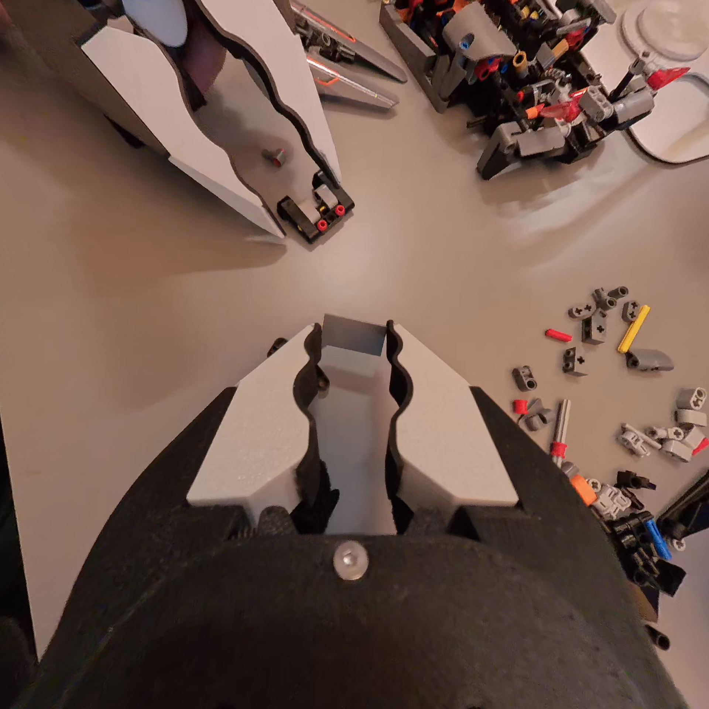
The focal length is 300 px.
Measured from the camera, pixel column 453, row 181 is 21.4 cm away.
Pixel column 609, row 119 has a depth from the camera of 20.3 cm.
The Euclidean distance from pixel column 545, row 98 to pixel column 609, row 119 measures 4.5 cm.
Pixel column 545, row 98 has a depth from the camera of 21.5 cm.
